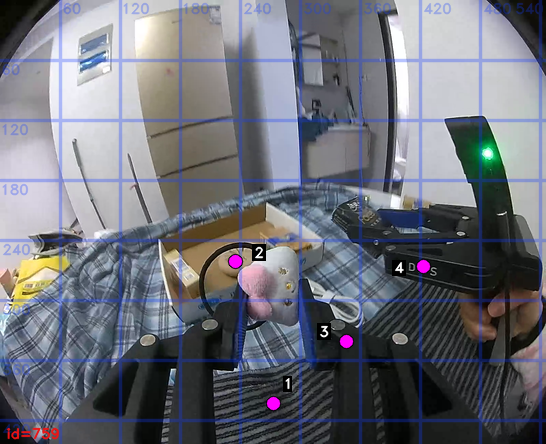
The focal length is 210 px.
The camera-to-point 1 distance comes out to 5.4 in.
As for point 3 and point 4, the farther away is point 4.
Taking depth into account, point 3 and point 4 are 3.2 in apart.
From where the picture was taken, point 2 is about 12.7 in away.
